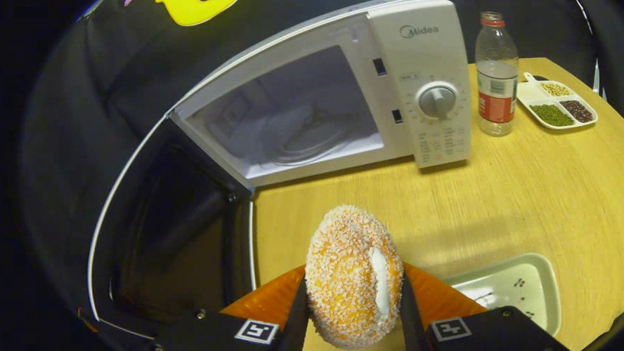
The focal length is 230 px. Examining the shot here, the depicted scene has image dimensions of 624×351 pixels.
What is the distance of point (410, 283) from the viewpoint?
10.3 centimetres

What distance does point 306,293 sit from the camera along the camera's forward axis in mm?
112

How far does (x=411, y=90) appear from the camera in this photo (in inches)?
7.49

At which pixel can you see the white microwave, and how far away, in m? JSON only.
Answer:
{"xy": [421, 85], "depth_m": 0.183}

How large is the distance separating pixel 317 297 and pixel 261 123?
44.3 centimetres

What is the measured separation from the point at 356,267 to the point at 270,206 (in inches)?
12.47

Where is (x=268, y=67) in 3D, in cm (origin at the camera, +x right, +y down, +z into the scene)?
(-5.3, -13.5, 22.3)

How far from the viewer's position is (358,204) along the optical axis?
1.046 feet

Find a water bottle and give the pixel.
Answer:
(496,75)

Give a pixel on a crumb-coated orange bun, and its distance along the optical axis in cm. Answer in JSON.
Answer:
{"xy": [353, 275], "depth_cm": 10.3}

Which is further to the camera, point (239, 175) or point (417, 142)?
point (239, 175)

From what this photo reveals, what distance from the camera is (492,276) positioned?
0.525ft

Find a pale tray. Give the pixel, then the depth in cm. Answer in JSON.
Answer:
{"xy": [513, 285], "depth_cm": 13.7}

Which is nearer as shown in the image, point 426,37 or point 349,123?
point 426,37

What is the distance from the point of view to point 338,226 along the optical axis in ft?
0.40

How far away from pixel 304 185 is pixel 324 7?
1.693 feet

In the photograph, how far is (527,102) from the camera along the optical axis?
237mm

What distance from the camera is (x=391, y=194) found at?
0.990 ft

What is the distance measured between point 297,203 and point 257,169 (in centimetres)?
10.6

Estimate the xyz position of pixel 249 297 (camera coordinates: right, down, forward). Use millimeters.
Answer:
(-35, 71, 98)

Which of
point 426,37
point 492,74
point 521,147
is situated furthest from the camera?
point 521,147
